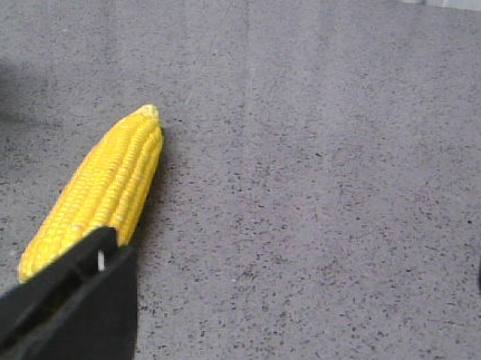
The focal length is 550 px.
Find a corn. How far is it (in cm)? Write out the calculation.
Position in the image: (105, 193)
Opposite edges: (69, 182), (135, 224)
Apparent size = √((135 - 69)² + (224 - 182)²) = 78 px
Physical size ≈ 4.7 cm
Depth = focal length × physical size / apparent size = 550 × 4.7 / 78 = 33.1 cm
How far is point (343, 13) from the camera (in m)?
0.71
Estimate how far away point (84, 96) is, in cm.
49.6
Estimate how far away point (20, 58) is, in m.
0.54
